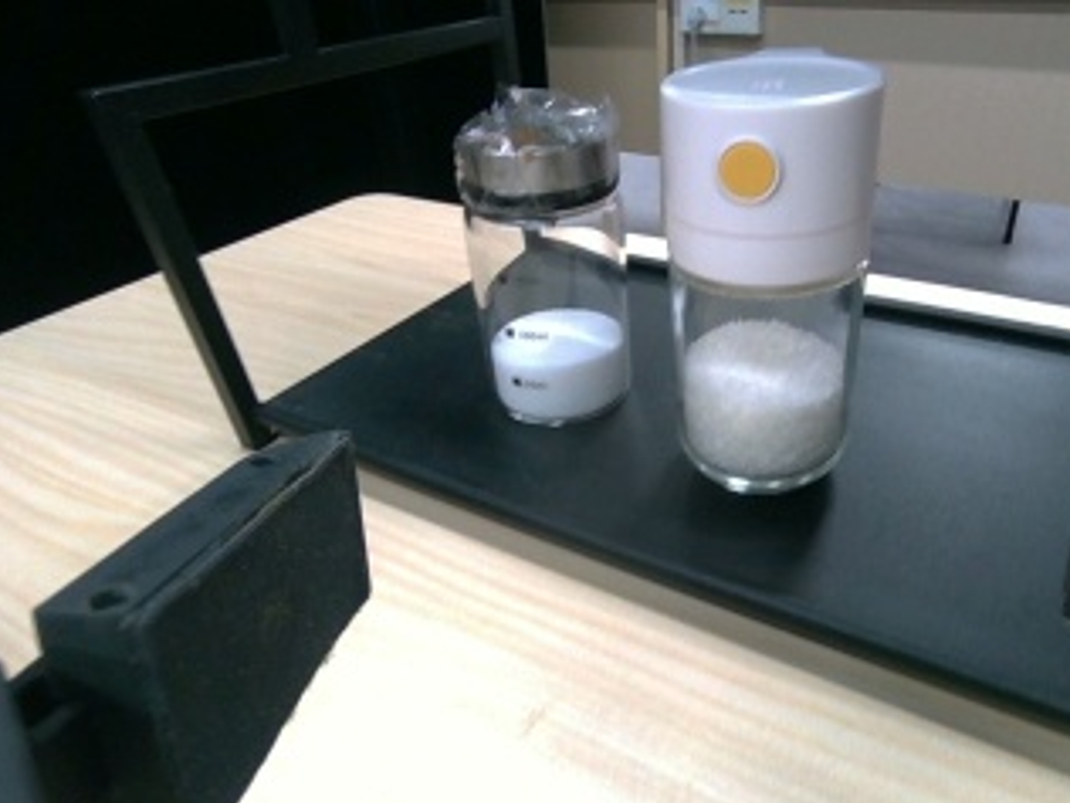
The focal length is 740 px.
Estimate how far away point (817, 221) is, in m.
0.190
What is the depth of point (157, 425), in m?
0.320
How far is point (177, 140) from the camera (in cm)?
90.1
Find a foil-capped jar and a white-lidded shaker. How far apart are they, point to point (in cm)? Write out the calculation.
Foil-capped jar: pixel (543, 255), depth ≈ 25.1 cm
White-lidded shaker: pixel (770, 255), depth ≈ 19.5 cm
Gap across the image ≈ 6.8 cm
Depth gap = 25.1 - 19.5 = 5.6 cm
Straight-line distance = √(gap across the image² + depth gap²) = √(6.8² + 5.6²) = 8.8 cm
